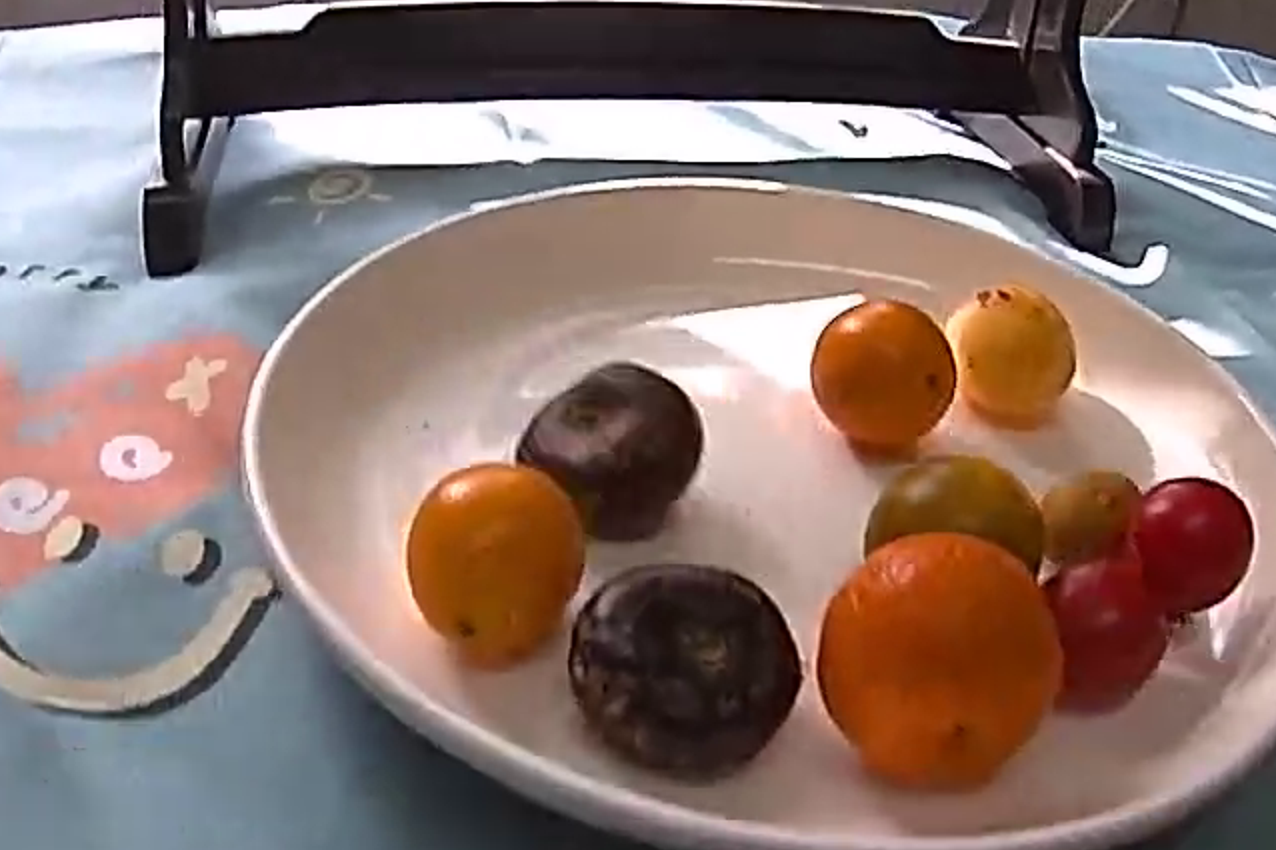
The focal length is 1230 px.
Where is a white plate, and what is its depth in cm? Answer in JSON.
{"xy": [425, 353], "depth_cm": 32.1}
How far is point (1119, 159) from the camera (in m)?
0.510
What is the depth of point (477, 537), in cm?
23.4
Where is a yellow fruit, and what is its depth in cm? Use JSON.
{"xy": [1013, 345], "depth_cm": 31.3}
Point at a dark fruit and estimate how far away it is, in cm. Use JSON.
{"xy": [625, 445], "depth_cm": 27.1}
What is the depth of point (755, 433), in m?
0.320
